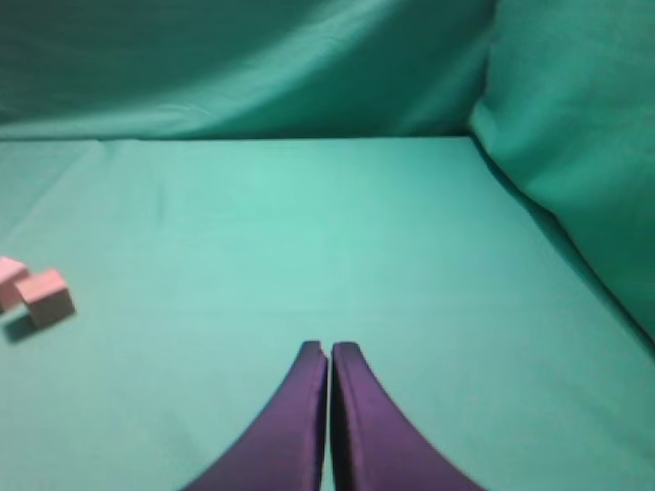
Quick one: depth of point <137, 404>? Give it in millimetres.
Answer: 324 mm from the camera.
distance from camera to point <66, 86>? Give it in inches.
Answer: Depth: 27.2 in.
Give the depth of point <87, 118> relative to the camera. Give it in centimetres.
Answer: Roughly 71.0 cm from the viewpoint.
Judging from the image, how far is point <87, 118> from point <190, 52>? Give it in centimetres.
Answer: About 18.4 cm apart.
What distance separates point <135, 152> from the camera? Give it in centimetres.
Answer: Its depth is about 65.4 cm.
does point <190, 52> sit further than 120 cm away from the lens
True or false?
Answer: false
